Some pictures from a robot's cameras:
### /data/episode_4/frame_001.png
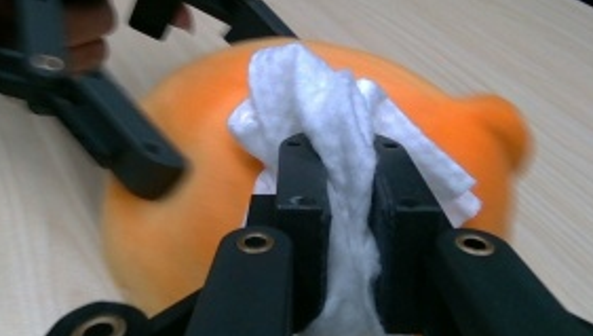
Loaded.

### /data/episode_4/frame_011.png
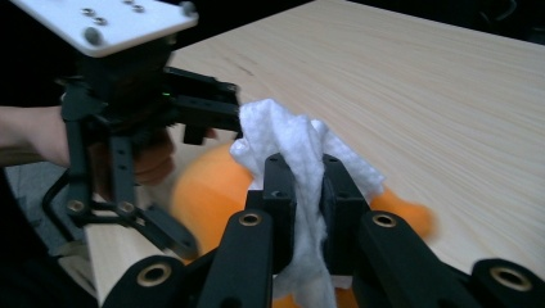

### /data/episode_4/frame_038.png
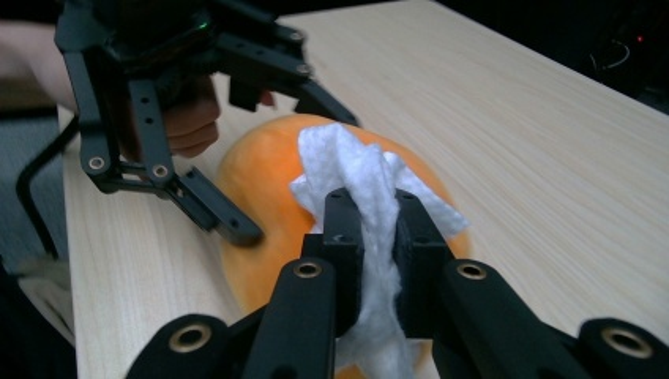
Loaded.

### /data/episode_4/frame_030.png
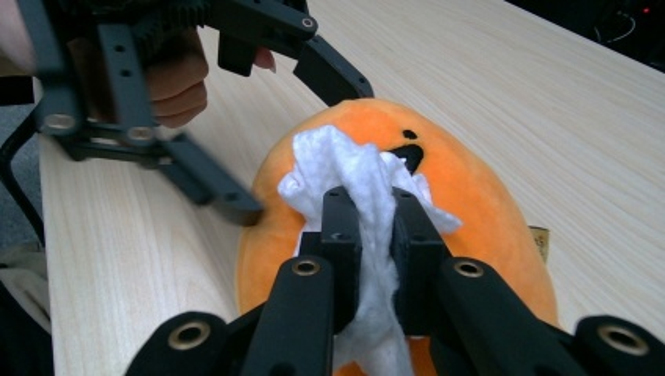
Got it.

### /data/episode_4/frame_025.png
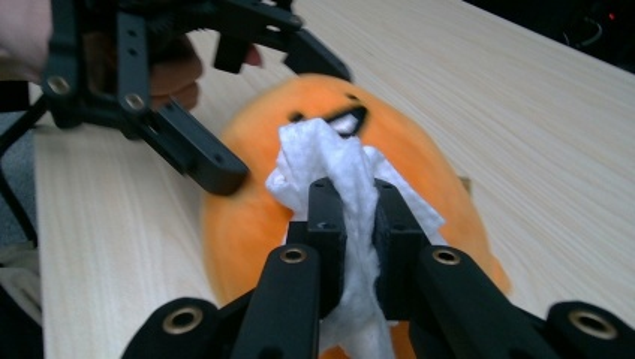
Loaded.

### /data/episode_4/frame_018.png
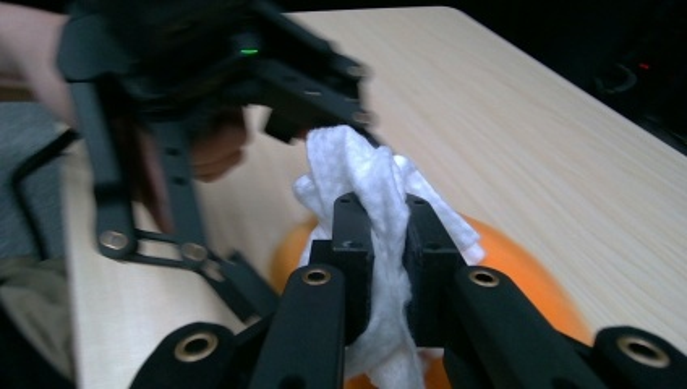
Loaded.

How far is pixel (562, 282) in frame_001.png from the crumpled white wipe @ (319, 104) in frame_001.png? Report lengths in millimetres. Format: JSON {"estimate_mm": 200}
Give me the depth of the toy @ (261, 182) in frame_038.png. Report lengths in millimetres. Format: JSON {"estimate_mm": 125}
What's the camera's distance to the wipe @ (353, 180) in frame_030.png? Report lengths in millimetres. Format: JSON {"estimate_mm": 92}
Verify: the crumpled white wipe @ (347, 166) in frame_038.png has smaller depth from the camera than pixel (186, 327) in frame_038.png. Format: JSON {"estimate": false}
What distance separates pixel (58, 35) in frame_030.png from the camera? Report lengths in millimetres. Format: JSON {"estimate_mm": 120}
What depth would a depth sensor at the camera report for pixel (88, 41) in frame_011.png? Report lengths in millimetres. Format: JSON {"estimate_mm": 117}
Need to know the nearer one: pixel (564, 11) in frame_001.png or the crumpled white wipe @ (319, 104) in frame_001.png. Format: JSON {"estimate": "crumpled white wipe @ (319, 104) in frame_001.png"}
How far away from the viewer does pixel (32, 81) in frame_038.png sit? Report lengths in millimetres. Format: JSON {"estimate_mm": 203}
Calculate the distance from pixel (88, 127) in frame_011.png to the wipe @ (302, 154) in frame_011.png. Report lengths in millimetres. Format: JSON {"estimate_mm": 139}
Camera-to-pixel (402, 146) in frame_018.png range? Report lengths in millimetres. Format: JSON {"estimate_mm": 336}
